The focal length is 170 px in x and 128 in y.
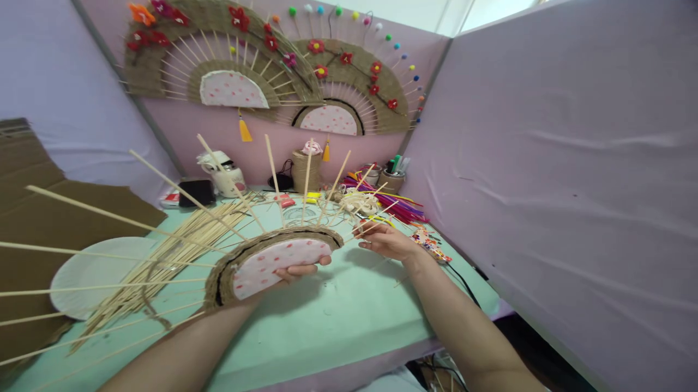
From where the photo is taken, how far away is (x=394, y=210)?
0.58 metres

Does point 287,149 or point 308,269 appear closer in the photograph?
point 308,269

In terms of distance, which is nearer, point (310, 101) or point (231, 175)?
point (310, 101)

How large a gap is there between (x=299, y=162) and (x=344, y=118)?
0.22 meters

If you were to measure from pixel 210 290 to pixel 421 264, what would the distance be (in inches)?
13.11

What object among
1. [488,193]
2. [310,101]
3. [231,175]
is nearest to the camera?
[488,193]

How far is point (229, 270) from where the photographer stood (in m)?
0.20

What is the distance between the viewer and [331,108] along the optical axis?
48.9 cm

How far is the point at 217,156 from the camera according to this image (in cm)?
47.7

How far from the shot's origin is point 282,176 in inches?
25.65

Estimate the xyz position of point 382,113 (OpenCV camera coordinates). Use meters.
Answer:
(0.130, -0.337, 0.532)

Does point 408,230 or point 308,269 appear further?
point 408,230

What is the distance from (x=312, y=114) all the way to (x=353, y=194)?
339mm

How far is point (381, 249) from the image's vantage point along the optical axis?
0.36 m

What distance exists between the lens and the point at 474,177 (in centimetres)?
41.9

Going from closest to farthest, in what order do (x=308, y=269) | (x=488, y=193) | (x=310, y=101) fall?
(x=308, y=269) → (x=488, y=193) → (x=310, y=101)

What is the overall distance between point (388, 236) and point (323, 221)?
23.0cm

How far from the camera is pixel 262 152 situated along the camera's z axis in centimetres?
55.3

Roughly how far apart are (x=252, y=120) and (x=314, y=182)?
31.3cm

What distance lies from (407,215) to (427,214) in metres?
0.07

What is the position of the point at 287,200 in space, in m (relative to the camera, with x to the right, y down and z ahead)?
(-0.180, 0.022, 0.581)

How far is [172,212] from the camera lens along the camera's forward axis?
48.3 cm

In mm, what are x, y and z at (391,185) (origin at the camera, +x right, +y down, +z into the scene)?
(198, -54, 664)
